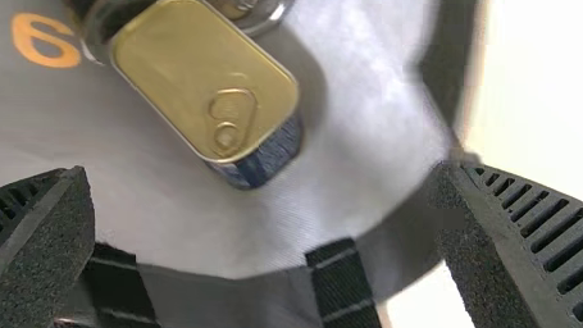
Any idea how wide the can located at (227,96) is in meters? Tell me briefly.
About 0.054 m across.
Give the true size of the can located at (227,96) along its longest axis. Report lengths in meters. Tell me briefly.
That's around 0.106 m.
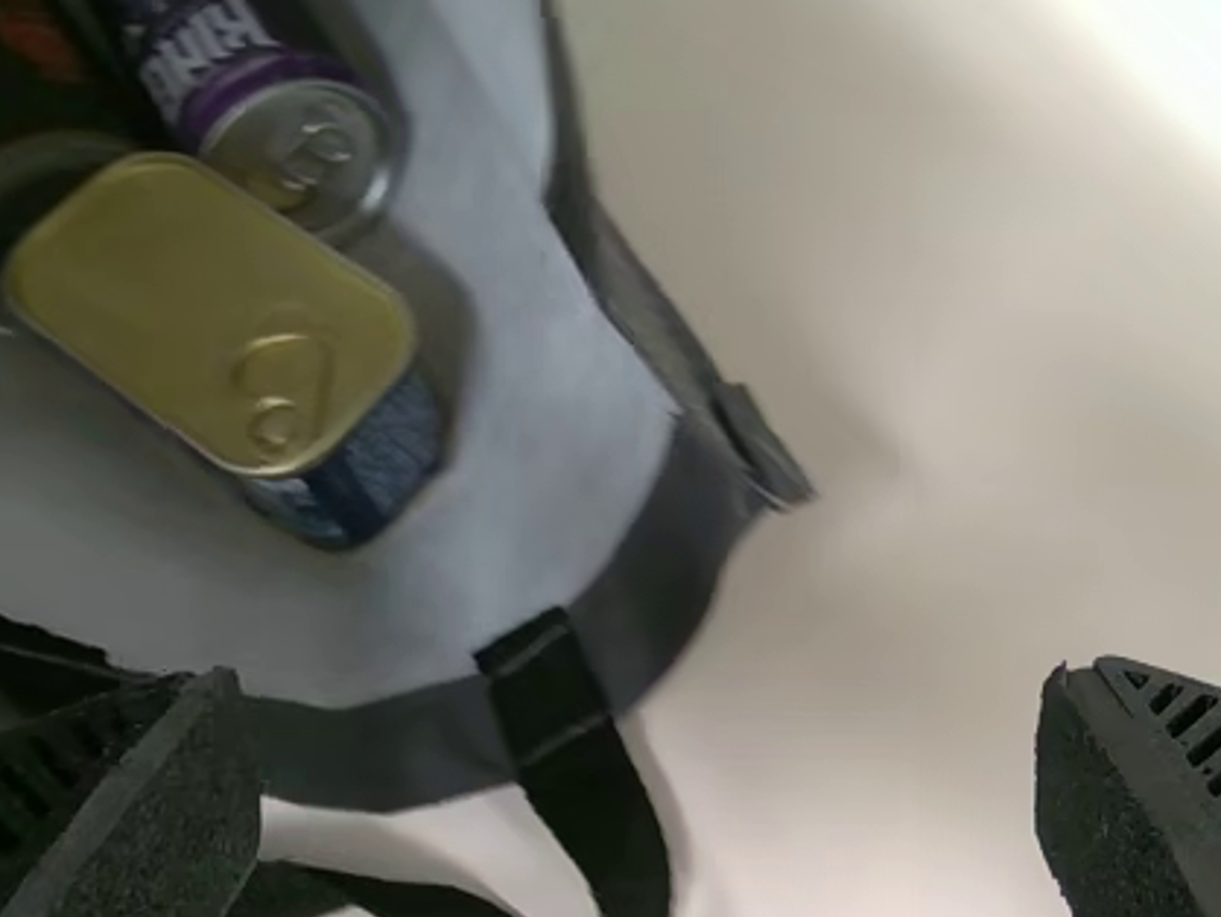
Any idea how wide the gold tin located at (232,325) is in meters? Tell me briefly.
About 0.056 m across.
